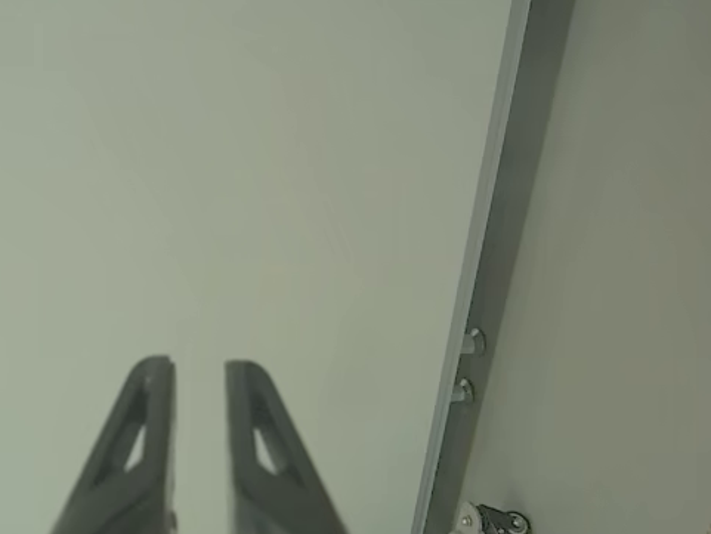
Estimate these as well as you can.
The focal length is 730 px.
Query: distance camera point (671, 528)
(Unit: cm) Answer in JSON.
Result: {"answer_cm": 74.2}
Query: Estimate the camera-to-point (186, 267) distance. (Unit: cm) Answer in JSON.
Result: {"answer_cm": 80.3}
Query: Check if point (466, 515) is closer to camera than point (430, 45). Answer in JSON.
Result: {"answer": false}
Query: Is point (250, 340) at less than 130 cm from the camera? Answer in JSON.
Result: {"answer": true}
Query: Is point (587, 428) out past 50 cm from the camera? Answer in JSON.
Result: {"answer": true}
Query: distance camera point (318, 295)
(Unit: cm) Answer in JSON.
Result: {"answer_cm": 87.7}
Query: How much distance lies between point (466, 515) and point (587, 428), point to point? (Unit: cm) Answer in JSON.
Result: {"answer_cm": 20.7}
